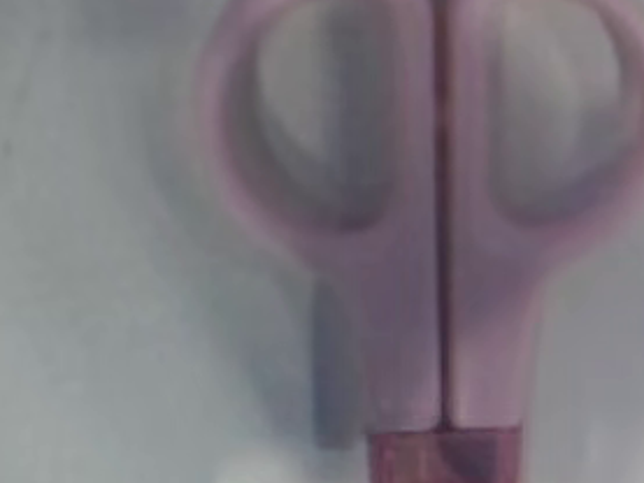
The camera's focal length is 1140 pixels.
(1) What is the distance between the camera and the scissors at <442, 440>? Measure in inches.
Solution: 5 in.
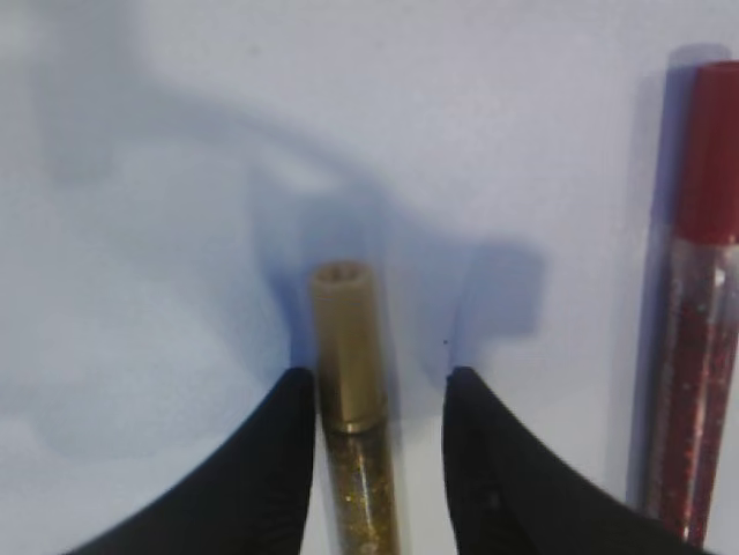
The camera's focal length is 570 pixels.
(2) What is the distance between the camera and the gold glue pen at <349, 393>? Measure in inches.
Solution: 4 in.
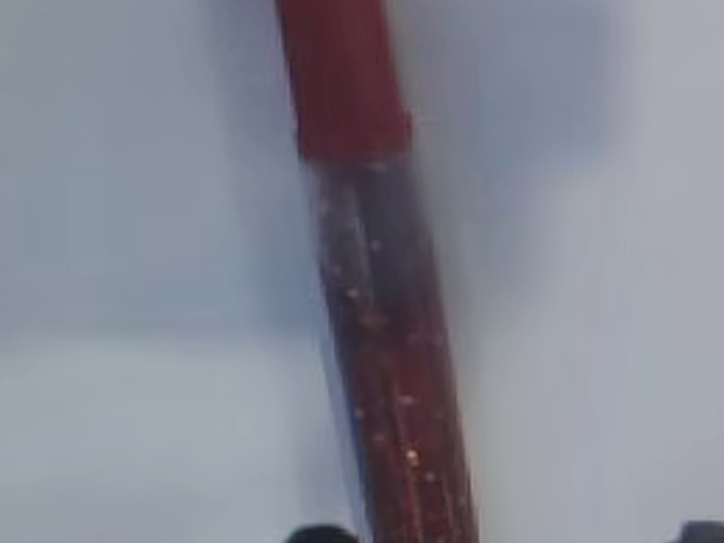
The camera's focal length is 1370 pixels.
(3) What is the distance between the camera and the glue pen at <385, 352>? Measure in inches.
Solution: 7 in.
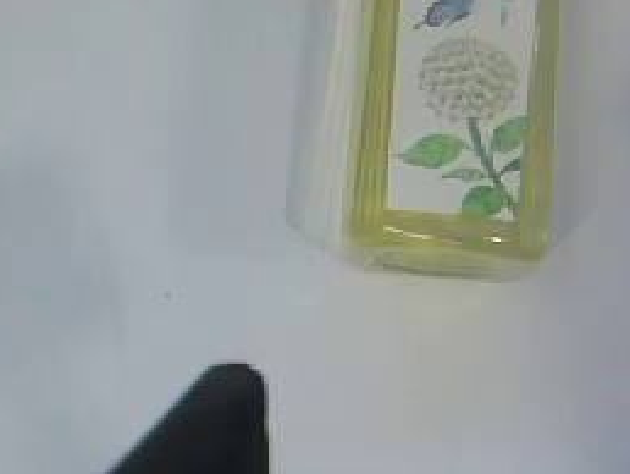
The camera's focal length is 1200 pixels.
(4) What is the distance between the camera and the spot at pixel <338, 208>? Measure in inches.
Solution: 15 in.
